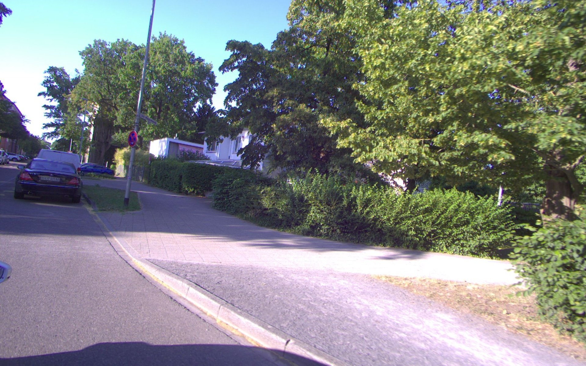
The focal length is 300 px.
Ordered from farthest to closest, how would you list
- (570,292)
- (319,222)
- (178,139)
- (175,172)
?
(178,139)
(175,172)
(319,222)
(570,292)

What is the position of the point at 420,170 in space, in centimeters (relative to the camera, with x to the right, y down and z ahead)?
(244, -39, 583)

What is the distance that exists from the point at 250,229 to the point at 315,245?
2665mm

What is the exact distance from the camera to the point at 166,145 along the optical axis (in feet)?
138

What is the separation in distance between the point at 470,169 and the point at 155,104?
187 ft

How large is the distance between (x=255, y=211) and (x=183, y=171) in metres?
11.8

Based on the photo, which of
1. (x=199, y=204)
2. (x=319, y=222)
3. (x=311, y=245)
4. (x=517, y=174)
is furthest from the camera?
(x=199, y=204)

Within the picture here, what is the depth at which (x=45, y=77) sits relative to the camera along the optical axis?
68744 millimetres

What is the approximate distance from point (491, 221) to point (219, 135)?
1176cm

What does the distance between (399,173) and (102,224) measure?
7564mm

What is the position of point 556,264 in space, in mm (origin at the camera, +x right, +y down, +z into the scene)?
(3161, 850, 3628)

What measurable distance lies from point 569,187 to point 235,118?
12.1 metres

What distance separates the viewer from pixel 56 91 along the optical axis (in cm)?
6579

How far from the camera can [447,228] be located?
1006 cm

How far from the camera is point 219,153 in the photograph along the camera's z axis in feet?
93.4

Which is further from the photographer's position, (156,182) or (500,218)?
(156,182)

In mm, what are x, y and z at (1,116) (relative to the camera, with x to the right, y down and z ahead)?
(-33336, -8122, 34234)

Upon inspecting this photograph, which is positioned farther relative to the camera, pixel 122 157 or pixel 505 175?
pixel 122 157

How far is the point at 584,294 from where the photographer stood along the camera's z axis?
11.2ft

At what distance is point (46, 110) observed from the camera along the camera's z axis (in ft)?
237

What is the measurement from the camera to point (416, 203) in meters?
9.99

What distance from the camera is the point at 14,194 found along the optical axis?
11.6 m

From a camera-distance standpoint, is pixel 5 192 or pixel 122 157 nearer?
pixel 5 192
